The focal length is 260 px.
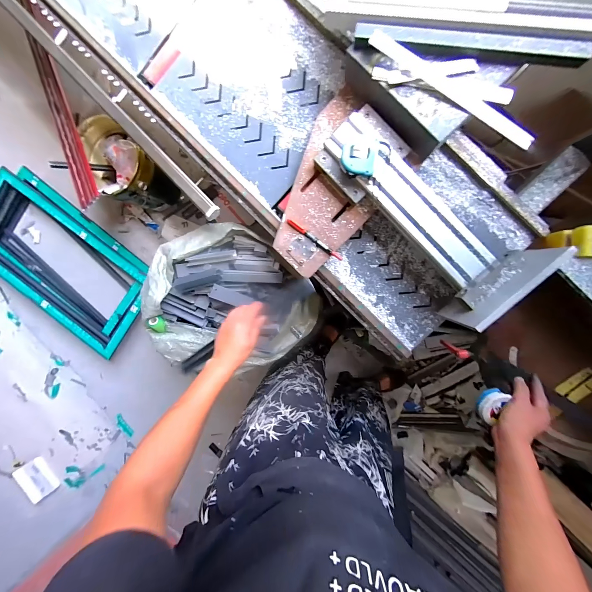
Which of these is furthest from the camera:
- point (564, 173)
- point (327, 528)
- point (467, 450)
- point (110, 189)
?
point (467, 450)

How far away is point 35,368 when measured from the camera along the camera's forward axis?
152.4 cm

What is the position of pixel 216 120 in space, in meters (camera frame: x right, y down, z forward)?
(-0.183, -0.402, 0.601)

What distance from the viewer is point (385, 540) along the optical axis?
0.23 metres

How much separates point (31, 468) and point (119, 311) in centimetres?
115.1

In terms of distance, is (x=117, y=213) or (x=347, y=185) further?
(x=117, y=213)

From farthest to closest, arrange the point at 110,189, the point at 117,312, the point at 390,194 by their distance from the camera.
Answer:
the point at 117,312, the point at 110,189, the point at 390,194

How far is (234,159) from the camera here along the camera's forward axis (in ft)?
1.98

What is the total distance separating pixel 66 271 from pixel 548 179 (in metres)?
2.03

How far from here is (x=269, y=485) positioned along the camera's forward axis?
340 millimetres

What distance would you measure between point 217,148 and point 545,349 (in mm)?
850

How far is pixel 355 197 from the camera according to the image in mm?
508

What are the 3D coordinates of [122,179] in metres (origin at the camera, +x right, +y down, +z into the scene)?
(-0.684, -0.459, 1.036)

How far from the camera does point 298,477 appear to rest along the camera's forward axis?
35.5cm

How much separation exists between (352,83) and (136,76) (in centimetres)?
49.6

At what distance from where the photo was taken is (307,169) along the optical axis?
1.770 feet

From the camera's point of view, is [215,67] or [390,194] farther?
[215,67]

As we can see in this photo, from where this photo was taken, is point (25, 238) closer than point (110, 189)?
No

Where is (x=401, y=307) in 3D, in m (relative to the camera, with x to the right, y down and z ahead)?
(0.237, 0.026, 0.590)

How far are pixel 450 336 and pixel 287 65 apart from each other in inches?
43.83

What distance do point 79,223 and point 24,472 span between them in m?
1.49

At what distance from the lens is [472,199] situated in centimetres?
55.6

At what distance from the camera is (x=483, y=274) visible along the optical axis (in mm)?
479
